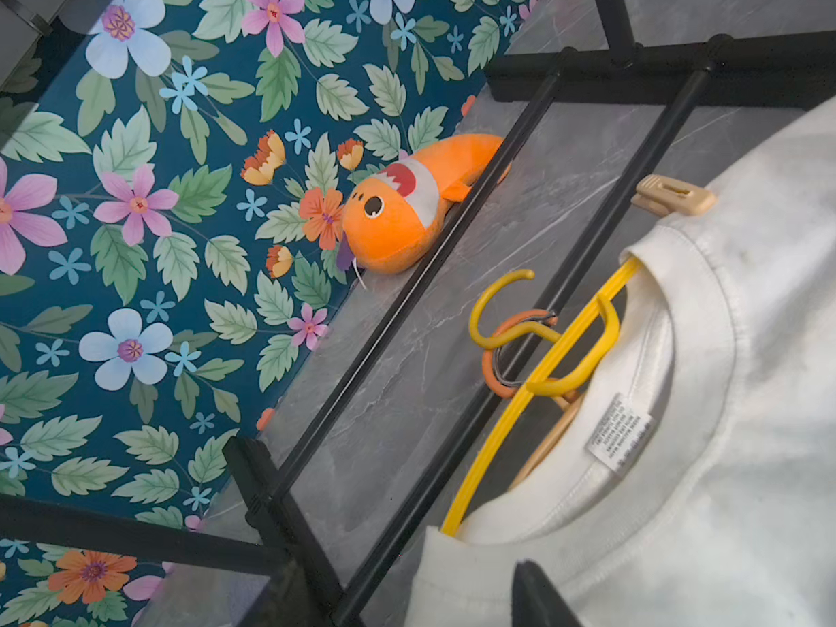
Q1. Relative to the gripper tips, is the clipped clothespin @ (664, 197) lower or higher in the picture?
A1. higher

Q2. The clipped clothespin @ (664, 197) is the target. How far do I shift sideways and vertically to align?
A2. right by 142 millimeters / up by 33 millimeters

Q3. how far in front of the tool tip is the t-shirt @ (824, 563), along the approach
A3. 30 millimeters

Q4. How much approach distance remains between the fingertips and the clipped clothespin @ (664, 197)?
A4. 198 millimeters

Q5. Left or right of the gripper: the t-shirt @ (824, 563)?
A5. right

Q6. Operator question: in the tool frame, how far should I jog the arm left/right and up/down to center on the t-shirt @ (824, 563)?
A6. right by 124 millimeters / down by 34 millimeters

